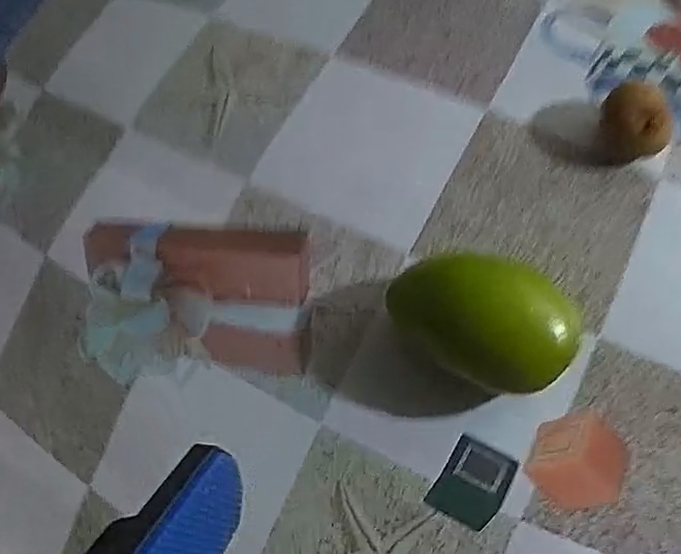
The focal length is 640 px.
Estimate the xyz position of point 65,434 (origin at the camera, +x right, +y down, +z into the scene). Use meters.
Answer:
(-0.103, 0.056, 0.212)

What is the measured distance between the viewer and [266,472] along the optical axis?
0.191m

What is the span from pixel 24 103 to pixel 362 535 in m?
0.242

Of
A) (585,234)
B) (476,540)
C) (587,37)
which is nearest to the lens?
(476,540)

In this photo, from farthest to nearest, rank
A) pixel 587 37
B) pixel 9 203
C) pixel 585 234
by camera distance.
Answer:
pixel 9 203
pixel 587 37
pixel 585 234

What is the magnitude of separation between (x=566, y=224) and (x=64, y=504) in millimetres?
201

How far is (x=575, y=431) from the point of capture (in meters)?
0.174

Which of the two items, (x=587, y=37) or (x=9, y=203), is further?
(x=9, y=203)

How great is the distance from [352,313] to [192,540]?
11.3 centimetres

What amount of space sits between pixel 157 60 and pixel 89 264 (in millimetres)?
93

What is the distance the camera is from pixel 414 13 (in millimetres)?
237

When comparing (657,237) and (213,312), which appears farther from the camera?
(213,312)

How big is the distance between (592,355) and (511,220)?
0.169 ft

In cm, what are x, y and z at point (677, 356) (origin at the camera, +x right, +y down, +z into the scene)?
(10.2, 2.5, 17.4)

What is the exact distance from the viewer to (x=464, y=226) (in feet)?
0.668

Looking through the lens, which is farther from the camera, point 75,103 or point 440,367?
point 75,103

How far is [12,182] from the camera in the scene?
0.256 metres

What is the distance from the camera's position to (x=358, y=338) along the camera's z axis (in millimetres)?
198

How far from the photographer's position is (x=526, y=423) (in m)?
0.179

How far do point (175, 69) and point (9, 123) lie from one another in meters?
0.092

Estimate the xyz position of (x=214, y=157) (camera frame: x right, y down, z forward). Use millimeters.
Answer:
(-49, -44, 234)

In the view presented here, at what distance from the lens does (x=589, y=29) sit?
0.218 metres

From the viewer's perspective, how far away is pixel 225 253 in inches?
8.62
